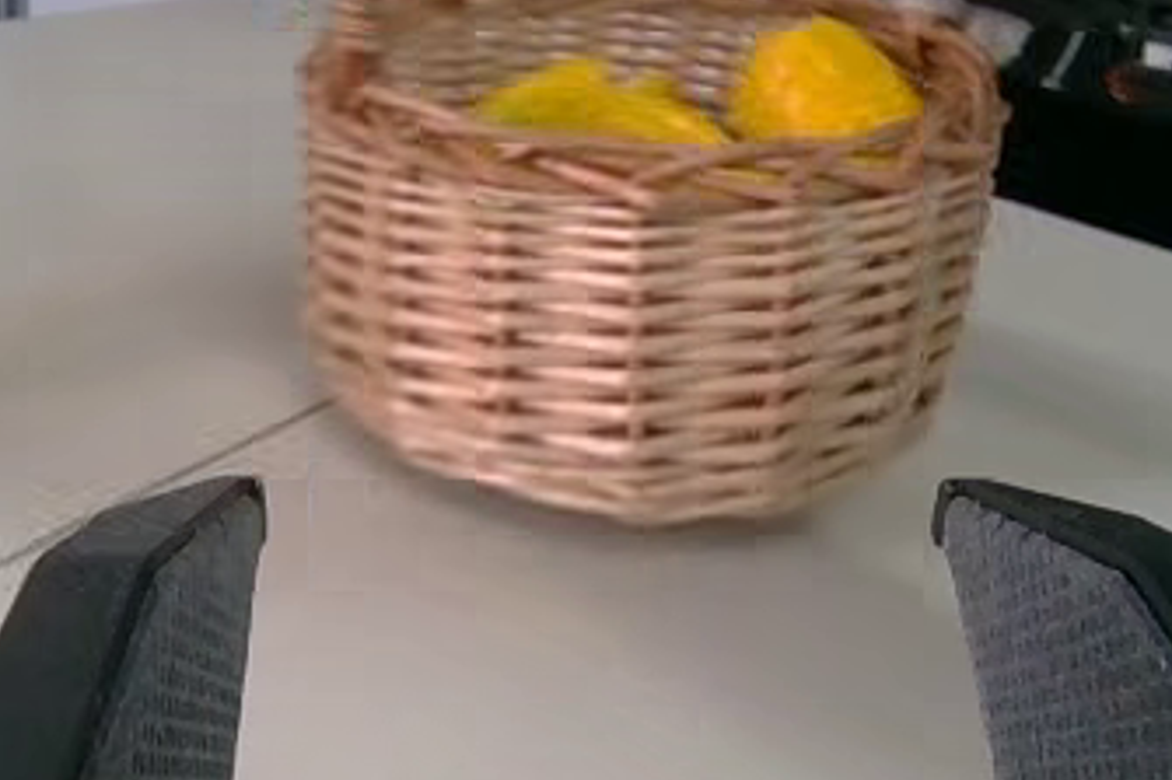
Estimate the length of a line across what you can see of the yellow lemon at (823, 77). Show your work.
True size ≈ 4.5 cm
Endpoints: (741, 83), (901, 72)
Size in pixels = √((901 − 741)² + (83 − 72)²) = 160 px
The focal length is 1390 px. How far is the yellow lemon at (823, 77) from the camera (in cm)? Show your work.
Depth = focal length × true size / size in pixels = 1390 × 4.5 / 160 = 39.1 cm
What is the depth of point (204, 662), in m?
0.087
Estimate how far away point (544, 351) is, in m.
0.331
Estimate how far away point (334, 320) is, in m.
0.370
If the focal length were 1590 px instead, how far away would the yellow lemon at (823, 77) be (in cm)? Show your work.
Depth = focal length × true size / size in pixels = 1590 × 4.5 / 160 = 44.7 cm
